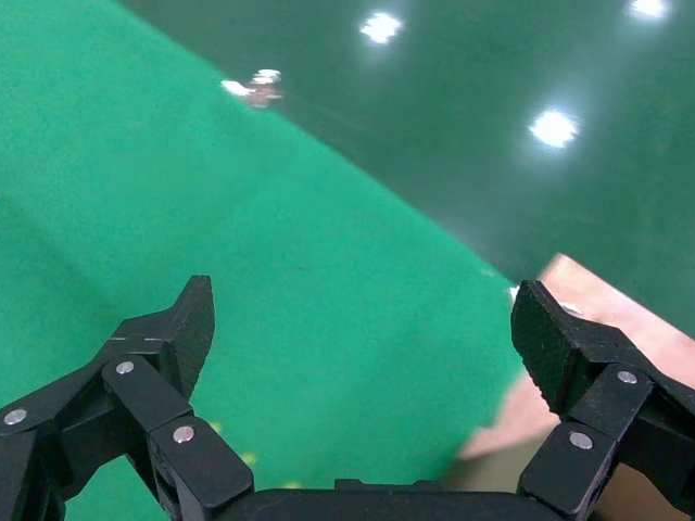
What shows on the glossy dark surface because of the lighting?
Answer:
Bright white reflections
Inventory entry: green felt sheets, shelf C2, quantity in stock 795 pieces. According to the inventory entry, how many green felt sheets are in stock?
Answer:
There are 795 pieces in stock.
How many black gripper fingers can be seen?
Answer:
Two
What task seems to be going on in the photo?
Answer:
Unclear; an open gripper faces a green surface
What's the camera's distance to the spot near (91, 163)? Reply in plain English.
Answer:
In camera coordinates, the spot near (91, 163) has a depth of 23.7 inches.
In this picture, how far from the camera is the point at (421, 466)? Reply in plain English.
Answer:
The image puts the point at (421, 466) at a depth of 17.3 inches.
